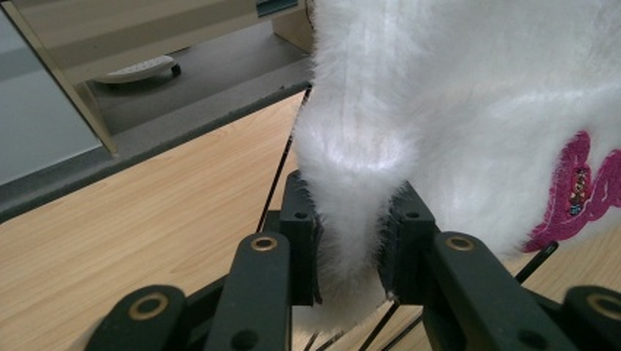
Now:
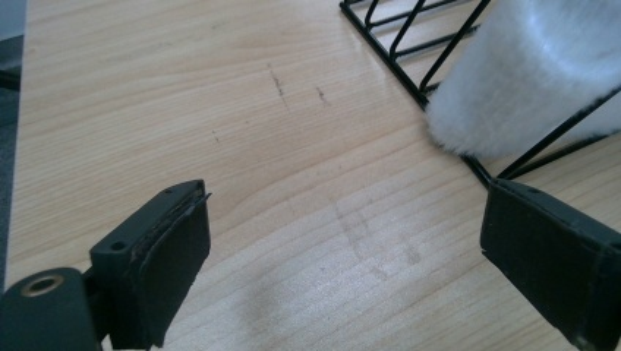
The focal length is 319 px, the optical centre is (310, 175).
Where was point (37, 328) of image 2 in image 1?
on the gripper
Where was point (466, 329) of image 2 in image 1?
out of view
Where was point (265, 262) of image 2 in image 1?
out of view
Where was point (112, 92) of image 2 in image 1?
out of view
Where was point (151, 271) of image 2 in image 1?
on the gripper
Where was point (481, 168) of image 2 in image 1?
out of view
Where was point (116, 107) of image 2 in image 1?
out of view
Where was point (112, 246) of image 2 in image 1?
on the gripper
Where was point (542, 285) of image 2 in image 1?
on the gripper
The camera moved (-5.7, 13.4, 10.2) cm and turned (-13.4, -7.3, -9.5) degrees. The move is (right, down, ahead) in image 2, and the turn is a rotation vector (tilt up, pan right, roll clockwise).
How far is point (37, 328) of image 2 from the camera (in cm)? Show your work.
Same point in image 1: it moves with the camera, so can't triangulate
Estimated depth ≈ 4.8 cm
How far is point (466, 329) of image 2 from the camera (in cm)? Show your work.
Same point in image 1: out of view, so can't triangulate
Estimated depth ≈ 12.2 cm
